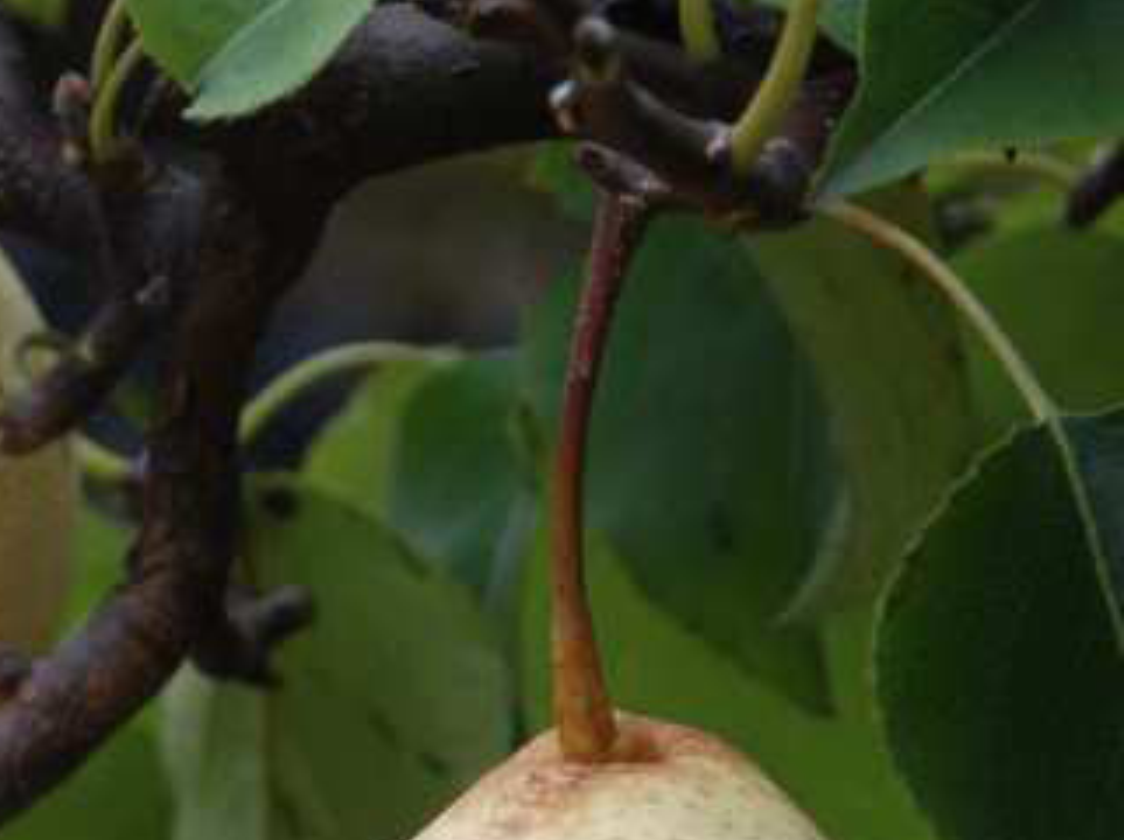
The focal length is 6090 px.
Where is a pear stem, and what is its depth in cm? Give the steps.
Pixel: (565, 495)
Edge pixels: (565, 754), (600, 194)
Size in pixels = sqrt((600 - 565)**2 + (754 - 194)**2) = 561 px
Actual size ~ 5.4 cm
Depth = focal length * actual size / size in pixels = 6090 * 5.4 / 561 = 58.6 cm
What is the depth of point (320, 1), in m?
0.560
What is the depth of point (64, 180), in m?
0.634
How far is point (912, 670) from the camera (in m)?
0.601
